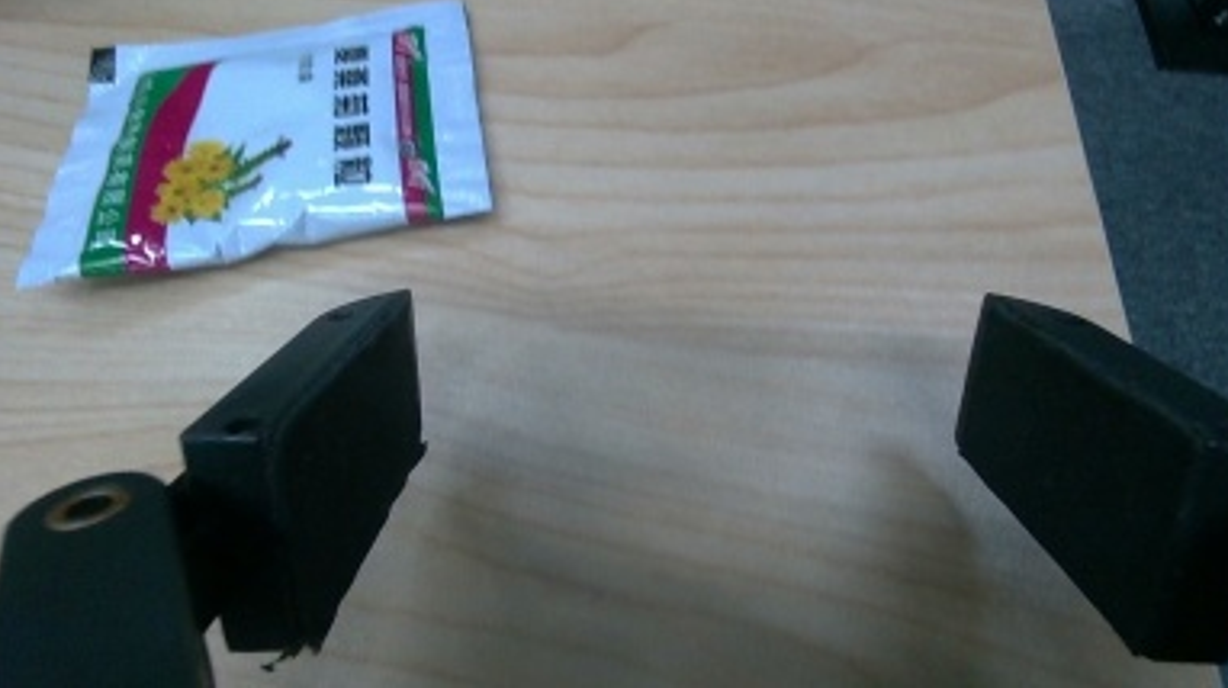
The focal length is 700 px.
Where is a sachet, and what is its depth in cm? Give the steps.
Pixel: (268, 143)
Endpoints: (56, 171), (479, 110)
Size in the image = √((479 - 56)² + (171 - 110)²) = 427 px
True size ≈ 8.4 cm
Depth = focal length · true size / size in the image = 700 · 8.4 / 427 = 13.8 cm
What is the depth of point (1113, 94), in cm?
99.7
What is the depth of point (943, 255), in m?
0.13
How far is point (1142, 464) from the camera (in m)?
0.07
